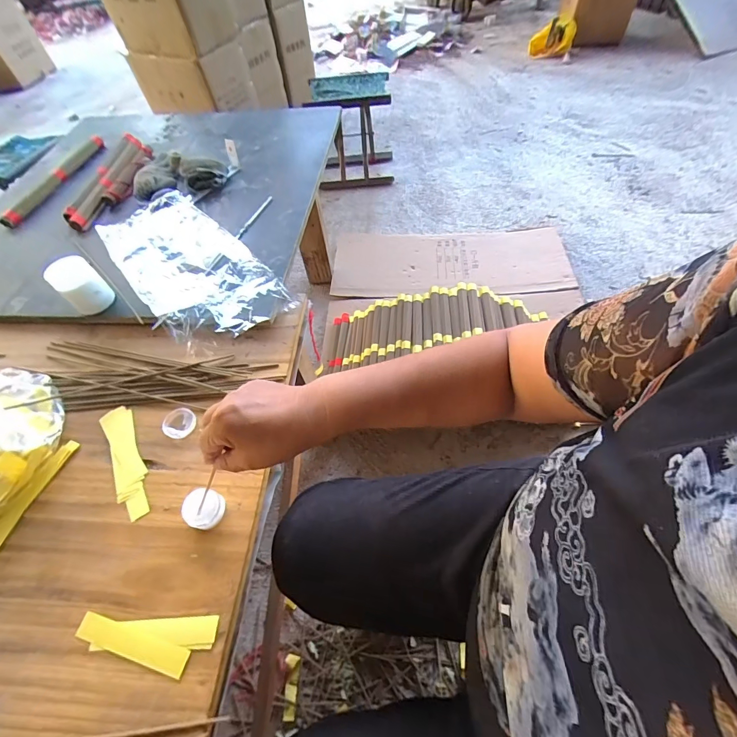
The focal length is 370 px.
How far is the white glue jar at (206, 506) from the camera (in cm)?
38.1
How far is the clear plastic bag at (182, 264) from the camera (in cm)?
59.7
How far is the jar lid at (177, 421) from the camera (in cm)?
44.7
